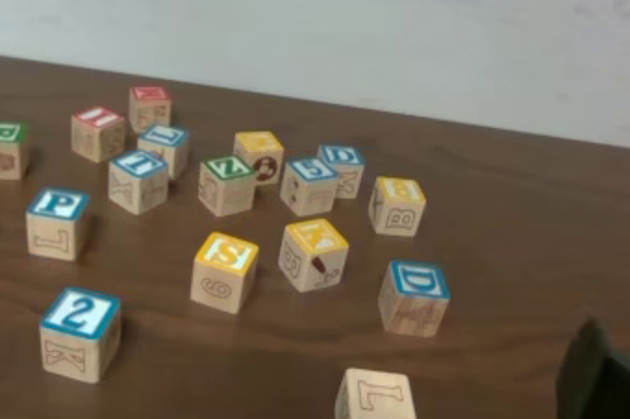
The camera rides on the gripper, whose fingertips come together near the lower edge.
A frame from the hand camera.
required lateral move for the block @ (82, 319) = left
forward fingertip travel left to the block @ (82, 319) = 15.9 cm
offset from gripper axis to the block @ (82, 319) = left: 8.1 cm; down: 10.4 cm
